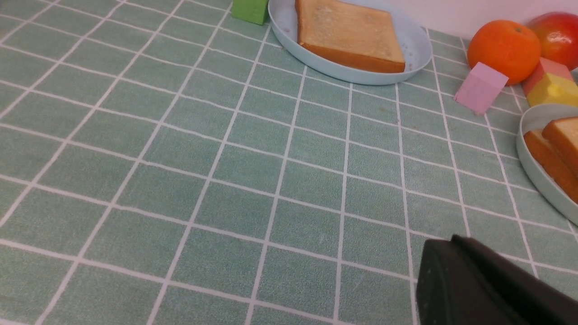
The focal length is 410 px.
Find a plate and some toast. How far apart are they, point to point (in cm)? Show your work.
Plate: at (412, 37), depth: about 49.4 cm
Toast: at (346, 32), depth: about 42.7 cm
Difference across the image: about 9.0 cm
Depth difference = 49.4 - 42.7 = 6.7 cm
Total distance = sqrt(difference across the image^2 + depth difference^2) = sqrt(9.0^2 + 6.7^2) = 11.2 cm
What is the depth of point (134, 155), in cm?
27.7
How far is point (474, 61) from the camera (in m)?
0.47
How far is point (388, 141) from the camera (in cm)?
35.9
